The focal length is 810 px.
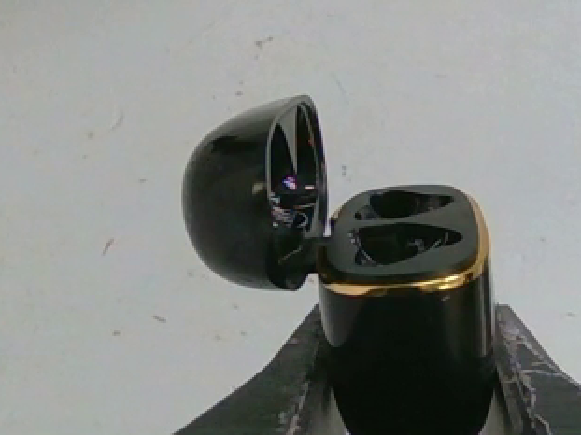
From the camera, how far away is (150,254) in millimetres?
347

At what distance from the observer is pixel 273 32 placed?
36.3 cm

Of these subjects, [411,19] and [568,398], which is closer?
[568,398]

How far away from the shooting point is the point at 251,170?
0.341ft

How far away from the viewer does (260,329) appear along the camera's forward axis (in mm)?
336

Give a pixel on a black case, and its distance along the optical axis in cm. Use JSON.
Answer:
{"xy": [400, 376], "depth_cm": 9.8}

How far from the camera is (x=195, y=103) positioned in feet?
1.180

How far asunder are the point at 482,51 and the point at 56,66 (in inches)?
7.32

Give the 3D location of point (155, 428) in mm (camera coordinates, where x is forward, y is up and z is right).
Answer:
(332, -84, -52)

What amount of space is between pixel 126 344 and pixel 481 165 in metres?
0.165

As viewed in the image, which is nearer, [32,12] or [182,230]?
[182,230]

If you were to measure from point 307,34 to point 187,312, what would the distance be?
0.432 ft

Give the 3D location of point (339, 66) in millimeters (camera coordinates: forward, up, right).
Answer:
(357, 67, 22)

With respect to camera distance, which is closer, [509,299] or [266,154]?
[266,154]

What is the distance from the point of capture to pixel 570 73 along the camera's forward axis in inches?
13.59

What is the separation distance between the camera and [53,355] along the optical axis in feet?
1.123

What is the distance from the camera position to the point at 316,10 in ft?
1.193

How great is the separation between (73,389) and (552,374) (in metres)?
0.267
